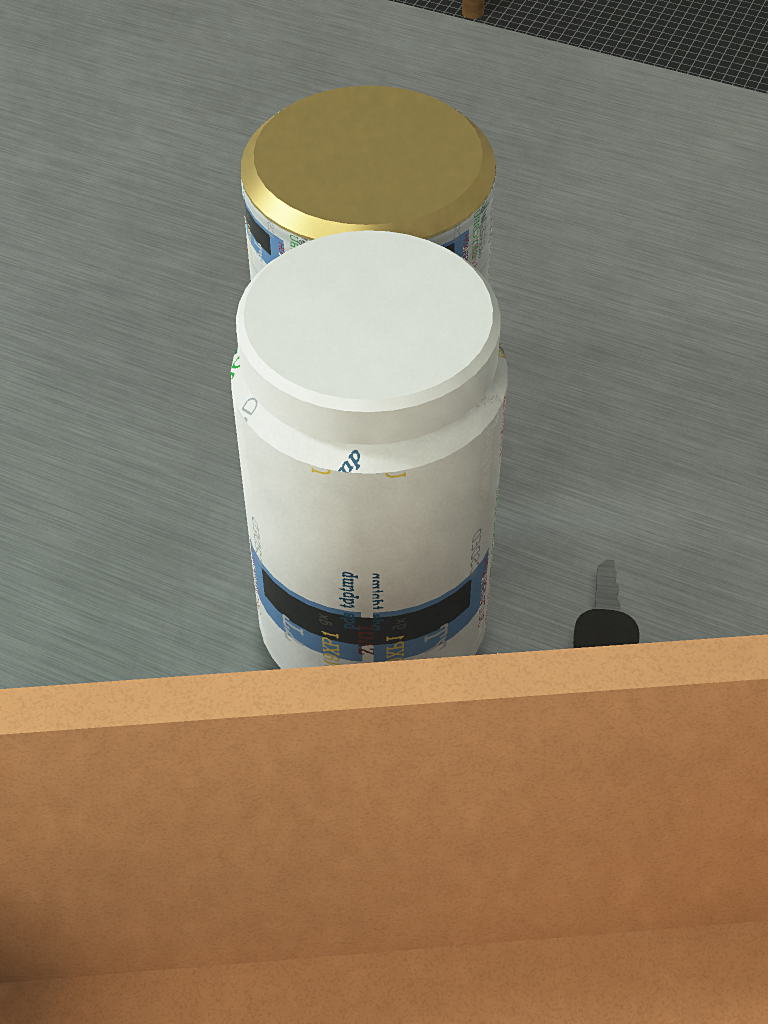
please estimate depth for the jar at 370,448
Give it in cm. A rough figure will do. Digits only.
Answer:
35
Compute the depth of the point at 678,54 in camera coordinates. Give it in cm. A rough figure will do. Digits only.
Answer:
180
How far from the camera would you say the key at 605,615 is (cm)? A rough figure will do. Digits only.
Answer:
45
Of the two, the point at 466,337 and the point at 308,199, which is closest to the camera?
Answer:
point at 466,337
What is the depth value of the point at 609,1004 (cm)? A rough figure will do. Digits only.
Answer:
37
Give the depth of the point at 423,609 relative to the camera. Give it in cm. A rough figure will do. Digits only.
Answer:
39
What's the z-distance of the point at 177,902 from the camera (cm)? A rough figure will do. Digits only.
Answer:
35
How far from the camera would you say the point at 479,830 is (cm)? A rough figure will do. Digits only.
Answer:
33
